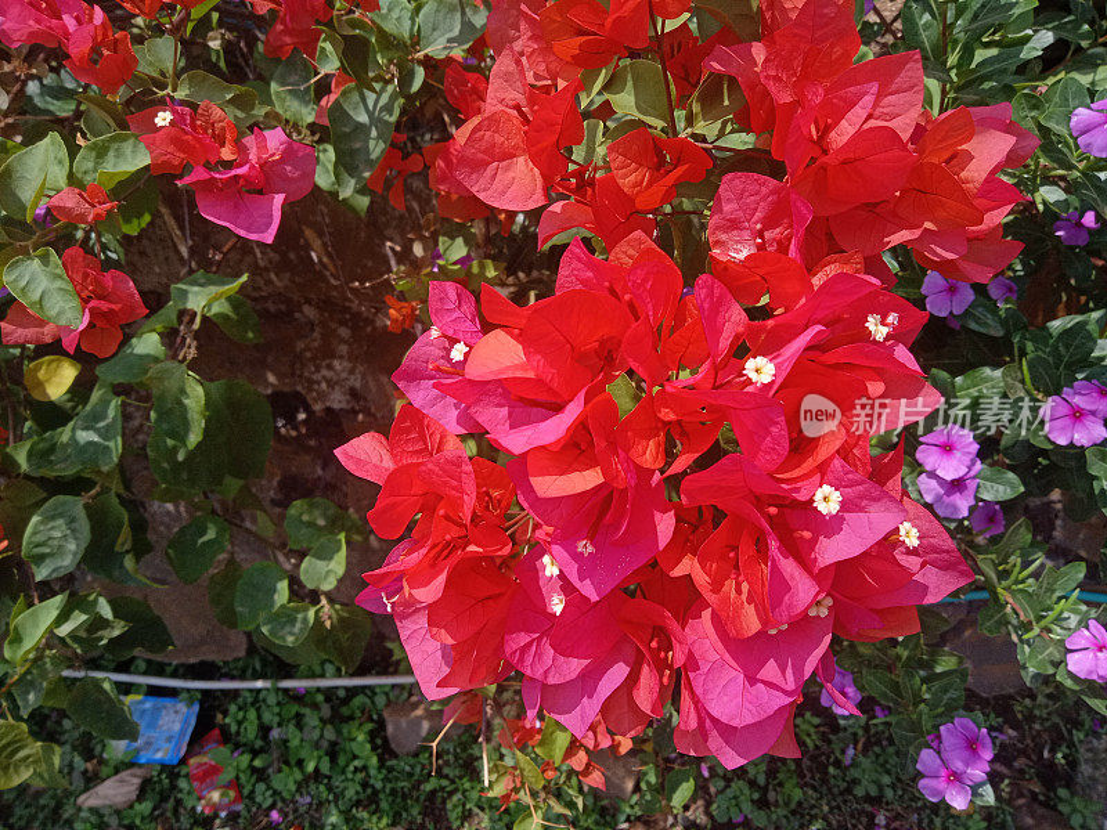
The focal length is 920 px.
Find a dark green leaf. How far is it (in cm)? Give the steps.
Pixel: (57, 537)
Endpoints: (40, 581), (72, 495)
Apparent size = √((72 − 40)² + (581 − 495)²) = 92 px
True size ≈ 5.4 cm
Distance = focal length × true size ÷ apparent size = 920 × 5.4 ÷ 92 = 54.0 cm
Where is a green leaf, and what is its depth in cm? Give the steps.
Pixel: (361, 133)
Endpoints: (343, 198), (372, 91)
Apparent size = √((372 − 343)² + (198 − 91)²) = 111 px
True size ≈ 6.0 cm
Distance = focal length × true size ÷ apparent size = 920 × 6.0 ÷ 111 = 49.7 cm
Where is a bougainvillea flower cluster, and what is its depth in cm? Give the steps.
Pixel: (229, 165)
Endpoints: (127, 116), (296, 199)
Apparent size = √((296 − 127)² + (199 − 116)²) = 188 px
True size ≈ 9.6 cm
Distance = focal length × true size ÷ apparent size = 920 × 9.6 ÷ 188 = 47.0 cm
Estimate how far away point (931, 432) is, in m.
0.585
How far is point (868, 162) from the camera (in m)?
0.335
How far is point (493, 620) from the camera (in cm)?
38.2
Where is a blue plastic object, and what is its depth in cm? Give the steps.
Pixel: (159, 728)
Endpoints: (136, 762), (180, 700)
Apparent size = √((180 − 136)² + (762 − 700)²) = 76 px
True size ≈ 7.0 cm
Distance = focal length × true size ÷ apparent size = 920 × 7.0 ÷ 76 = 84.7 cm
